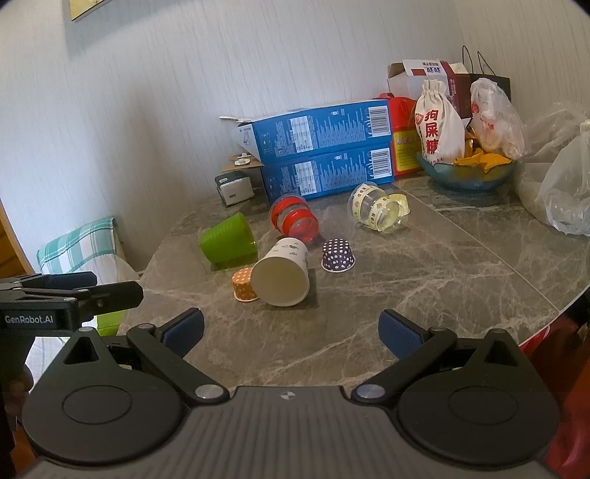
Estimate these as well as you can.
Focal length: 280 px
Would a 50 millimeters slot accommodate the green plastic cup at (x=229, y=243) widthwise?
no
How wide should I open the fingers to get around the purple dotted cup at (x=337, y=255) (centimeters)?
4.6
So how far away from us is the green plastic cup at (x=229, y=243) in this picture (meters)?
0.443
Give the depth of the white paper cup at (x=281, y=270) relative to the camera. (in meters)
0.319
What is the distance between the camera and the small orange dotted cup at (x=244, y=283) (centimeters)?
35.7
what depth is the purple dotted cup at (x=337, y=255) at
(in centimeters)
37.3
